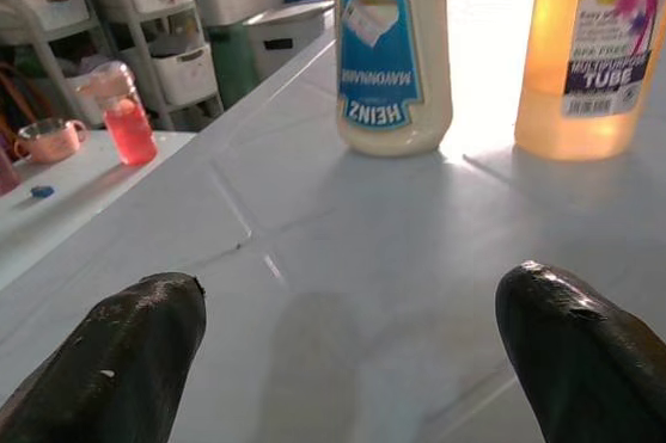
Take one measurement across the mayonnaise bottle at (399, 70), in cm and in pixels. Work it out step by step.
True size ~ 5.3 cm
Edges: (337, 72), (448, 70)
Size in the image = sqrt((448 - 337)**2 + (72 - 70)**2) = 111 px
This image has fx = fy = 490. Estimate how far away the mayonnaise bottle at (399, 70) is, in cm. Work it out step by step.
Distance = focal length * true size / size in the image = 490 * 5.3 / 111 = 23.4 cm
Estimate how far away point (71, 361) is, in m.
0.065
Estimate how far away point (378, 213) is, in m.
0.209
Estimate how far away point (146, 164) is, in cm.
96.2
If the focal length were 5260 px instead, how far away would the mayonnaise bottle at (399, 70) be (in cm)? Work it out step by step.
Distance = focal length * true size / size in the image = 5260 * 5.3 / 111 = 251.2 cm
